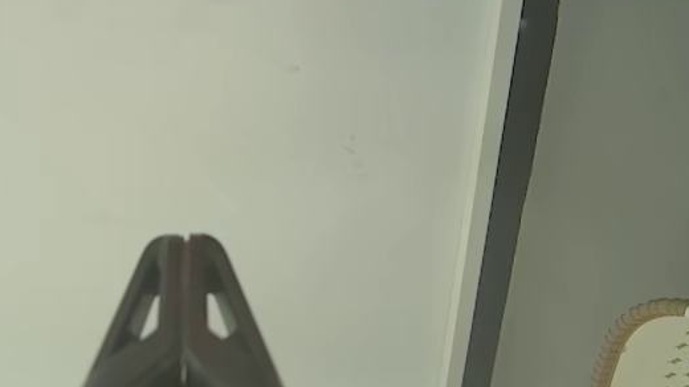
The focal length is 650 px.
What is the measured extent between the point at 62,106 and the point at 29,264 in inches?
6.94

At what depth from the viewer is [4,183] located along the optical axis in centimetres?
59.5

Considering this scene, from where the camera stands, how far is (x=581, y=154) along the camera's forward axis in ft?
2.324

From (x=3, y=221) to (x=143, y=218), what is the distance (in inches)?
5.66

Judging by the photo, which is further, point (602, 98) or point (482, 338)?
point (482, 338)

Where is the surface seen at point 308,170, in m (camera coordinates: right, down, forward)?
(-0.038, -0.025, 0.688)

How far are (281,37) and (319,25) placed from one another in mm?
38

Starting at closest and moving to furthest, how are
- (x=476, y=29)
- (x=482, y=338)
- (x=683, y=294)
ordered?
(x=683, y=294) → (x=476, y=29) → (x=482, y=338)

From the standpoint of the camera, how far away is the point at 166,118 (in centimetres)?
62.3

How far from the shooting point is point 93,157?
24.20 inches

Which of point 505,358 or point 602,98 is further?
point 505,358

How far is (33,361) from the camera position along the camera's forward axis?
675 mm

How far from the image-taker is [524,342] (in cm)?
80.6

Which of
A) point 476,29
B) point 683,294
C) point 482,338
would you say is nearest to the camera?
point 683,294

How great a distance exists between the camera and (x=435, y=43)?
2.224ft

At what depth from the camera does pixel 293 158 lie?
0.679 meters

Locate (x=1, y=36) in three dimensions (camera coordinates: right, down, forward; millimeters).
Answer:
(-306, -145, 549)

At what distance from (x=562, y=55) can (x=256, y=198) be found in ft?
1.116

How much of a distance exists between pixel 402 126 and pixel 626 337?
0.315 meters

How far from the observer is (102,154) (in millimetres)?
617

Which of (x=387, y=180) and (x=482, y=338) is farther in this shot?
(x=482, y=338)

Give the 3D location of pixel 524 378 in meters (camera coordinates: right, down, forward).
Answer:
(0.211, 0.220, 0.810)

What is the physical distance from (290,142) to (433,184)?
17.0 centimetres
